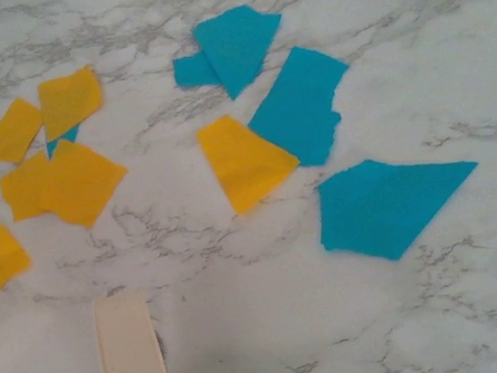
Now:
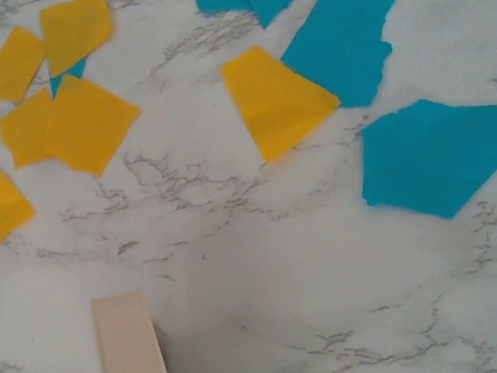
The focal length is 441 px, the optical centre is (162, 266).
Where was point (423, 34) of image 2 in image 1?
[366, 105]
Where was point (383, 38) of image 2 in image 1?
[333, 108]
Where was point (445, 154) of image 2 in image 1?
[389, 205]
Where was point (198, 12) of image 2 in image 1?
[176, 86]
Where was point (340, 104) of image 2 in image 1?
[299, 163]
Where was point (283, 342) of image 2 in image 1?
out of view
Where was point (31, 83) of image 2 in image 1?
[30, 146]
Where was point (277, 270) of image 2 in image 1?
[249, 309]
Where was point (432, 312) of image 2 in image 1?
[385, 343]
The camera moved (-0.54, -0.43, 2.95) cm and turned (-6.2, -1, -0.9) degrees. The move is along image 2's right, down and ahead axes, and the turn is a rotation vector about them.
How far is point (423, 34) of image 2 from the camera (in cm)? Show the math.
In image 1: (366, 105)
Lens distortion: small
Without the rotation = (366, 105) rotated by (6.2, 1, 0.9) degrees = (388, 50)
Shift in x = 388 - 423 = -35 px
Pixels from centre = 388 - 162 = 226 px
Depth = (focal length * move right - pixels from centre * move ahead) / shift = (441 * (-0.54) - 226 * 2.95) / (-35) = (-238.14 - 666.7) / (-35) = -904.84 / (-35) = 25.9 cm
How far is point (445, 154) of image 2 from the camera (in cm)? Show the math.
In image 1: (389, 205)
Lens distortion: small
Without the rotation = (389, 205) rotated by (6.2, 1, 0.9) degrees = (405, 158)
Shift in x = 405 - 445 = -40 px
Pixels from centre = 405 - 162 = 243 px
Depth = (focal length * move right - pixels from centre * move ahead) / shift = (441 * (-0.54) - 243 * 2.95) / (-40) = (-238.14 - 716.85) / (-40) = -954.99 / (-40) = 23.9 cm
